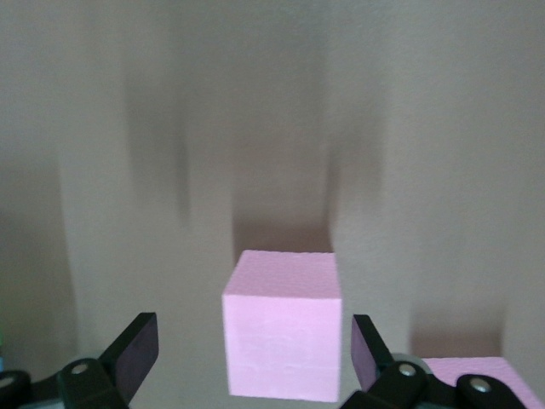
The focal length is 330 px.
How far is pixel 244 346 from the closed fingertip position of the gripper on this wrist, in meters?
0.013

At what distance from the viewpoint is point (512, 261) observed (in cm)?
20.7

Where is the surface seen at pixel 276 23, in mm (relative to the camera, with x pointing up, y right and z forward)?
(106, 1, 189)

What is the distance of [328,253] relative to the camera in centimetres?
21.8

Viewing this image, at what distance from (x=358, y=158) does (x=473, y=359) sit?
0.161 meters

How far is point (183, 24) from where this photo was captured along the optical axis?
0.636 feet

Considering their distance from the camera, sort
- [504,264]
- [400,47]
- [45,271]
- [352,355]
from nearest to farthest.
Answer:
1. [352,355]
2. [400,47]
3. [504,264]
4. [45,271]

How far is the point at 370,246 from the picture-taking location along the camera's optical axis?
21.4 cm

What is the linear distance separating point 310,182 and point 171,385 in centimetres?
19.3

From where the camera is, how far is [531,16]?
17.5 cm

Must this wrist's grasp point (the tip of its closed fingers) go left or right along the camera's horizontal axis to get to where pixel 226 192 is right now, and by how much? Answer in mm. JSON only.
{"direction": "left", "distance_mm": 21}

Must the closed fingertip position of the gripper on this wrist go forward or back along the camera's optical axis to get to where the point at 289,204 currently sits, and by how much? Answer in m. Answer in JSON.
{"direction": "forward", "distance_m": 0.049}

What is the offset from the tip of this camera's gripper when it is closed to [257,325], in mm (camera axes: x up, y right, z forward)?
(3, 1, 3)

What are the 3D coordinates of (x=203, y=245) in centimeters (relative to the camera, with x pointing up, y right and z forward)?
(-2.6, -4.9, 22.6)

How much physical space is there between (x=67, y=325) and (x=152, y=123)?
0.174 meters

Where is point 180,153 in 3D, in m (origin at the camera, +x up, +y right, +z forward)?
(0.035, -0.061, 0.213)

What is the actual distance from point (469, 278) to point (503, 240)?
31mm

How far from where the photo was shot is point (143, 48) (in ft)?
0.654

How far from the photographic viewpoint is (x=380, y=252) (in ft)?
0.704

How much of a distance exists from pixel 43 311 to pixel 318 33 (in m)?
0.280

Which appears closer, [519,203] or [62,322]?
[519,203]

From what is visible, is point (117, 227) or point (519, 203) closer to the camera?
point (519, 203)

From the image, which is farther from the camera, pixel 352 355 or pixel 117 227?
pixel 117 227

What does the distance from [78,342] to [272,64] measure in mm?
252

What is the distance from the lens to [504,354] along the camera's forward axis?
223 mm

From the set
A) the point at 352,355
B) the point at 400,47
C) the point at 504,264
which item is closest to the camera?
the point at 352,355

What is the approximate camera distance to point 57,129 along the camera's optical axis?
21.7 cm
